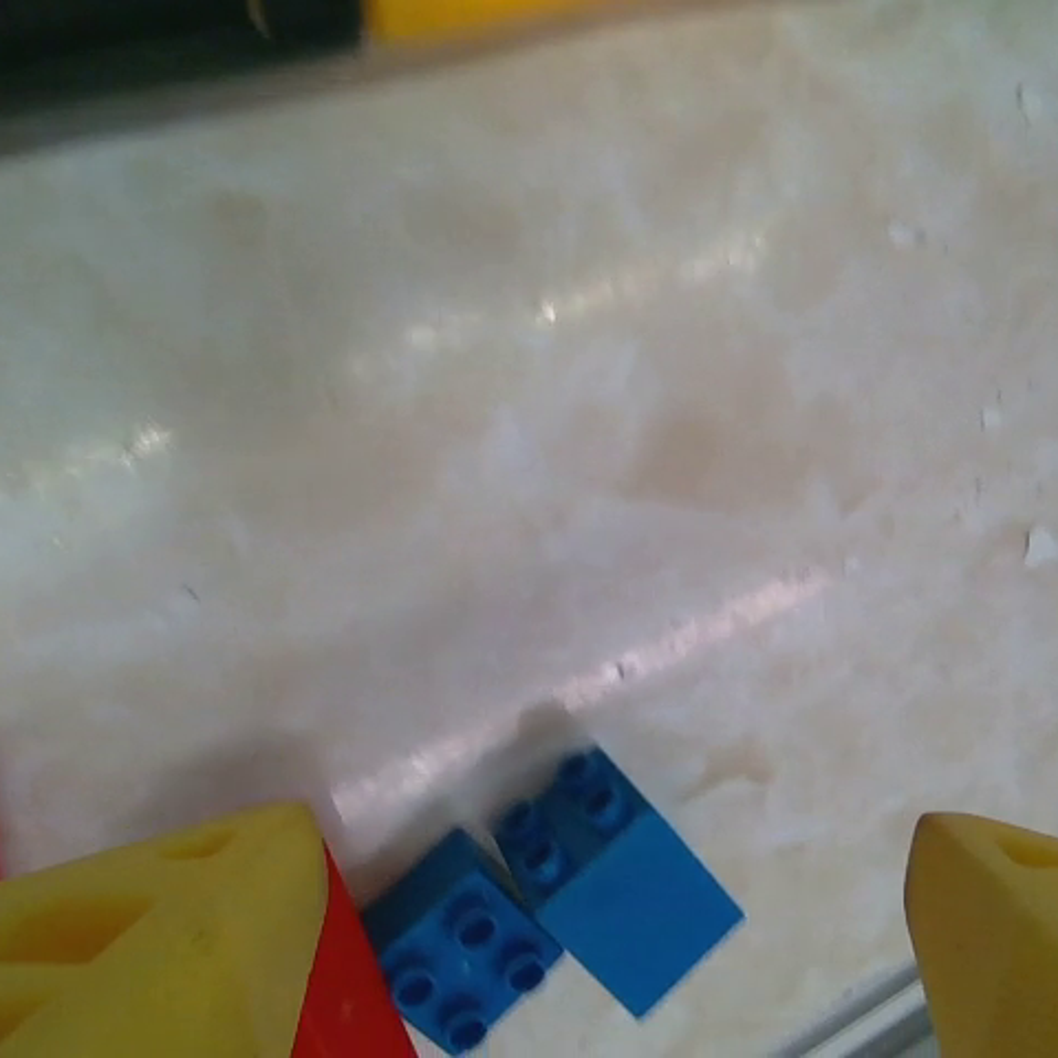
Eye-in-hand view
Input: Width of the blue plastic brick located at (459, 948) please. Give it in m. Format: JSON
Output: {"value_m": 0.030}
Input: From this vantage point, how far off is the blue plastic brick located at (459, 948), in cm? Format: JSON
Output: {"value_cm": 17.2}
